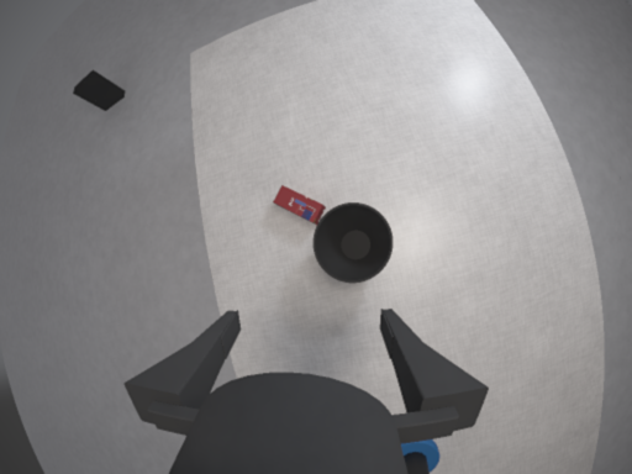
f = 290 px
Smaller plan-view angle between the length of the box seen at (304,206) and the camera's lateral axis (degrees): 28
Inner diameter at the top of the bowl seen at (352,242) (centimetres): 10.1
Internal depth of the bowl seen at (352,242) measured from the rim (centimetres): 5.0
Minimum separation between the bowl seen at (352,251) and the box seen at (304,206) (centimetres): 2.3
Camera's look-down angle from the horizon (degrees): 76
